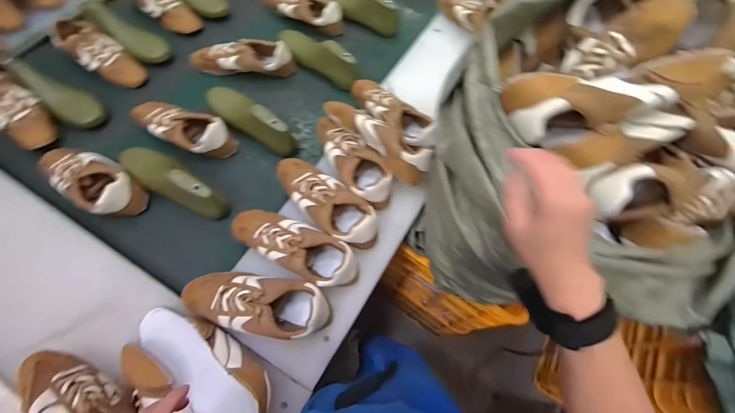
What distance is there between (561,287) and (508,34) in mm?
461

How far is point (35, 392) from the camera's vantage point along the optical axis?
448 millimetres

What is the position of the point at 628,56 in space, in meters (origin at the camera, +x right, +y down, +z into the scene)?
(0.375, -0.215, 0.467)

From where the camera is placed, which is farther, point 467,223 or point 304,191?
point 304,191

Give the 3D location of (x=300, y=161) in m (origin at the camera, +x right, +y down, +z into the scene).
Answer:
(-0.149, -0.099, 0.721)

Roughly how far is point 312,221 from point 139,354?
0.331 m

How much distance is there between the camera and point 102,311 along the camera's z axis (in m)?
0.593

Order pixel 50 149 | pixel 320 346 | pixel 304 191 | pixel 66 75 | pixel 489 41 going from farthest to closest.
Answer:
pixel 66 75 > pixel 50 149 > pixel 304 191 > pixel 320 346 > pixel 489 41

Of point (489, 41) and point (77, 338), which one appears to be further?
point (77, 338)

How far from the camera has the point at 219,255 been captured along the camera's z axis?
716mm

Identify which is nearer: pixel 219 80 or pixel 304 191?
pixel 304 191

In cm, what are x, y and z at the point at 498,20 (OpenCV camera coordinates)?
(18.7, -26.6, 46.4)

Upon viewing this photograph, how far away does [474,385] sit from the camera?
0.994 m

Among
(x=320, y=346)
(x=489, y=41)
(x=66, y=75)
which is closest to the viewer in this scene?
(x=489, y=41)

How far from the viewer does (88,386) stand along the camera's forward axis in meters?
0.458

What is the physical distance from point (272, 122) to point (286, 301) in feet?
1.253

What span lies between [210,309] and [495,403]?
3.446ft

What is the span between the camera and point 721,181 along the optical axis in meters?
0.411

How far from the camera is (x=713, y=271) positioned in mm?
436

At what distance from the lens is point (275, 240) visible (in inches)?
22.97

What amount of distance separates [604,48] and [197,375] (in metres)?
0.775

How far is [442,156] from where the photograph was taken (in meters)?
0.502

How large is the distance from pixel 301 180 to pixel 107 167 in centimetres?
41.0
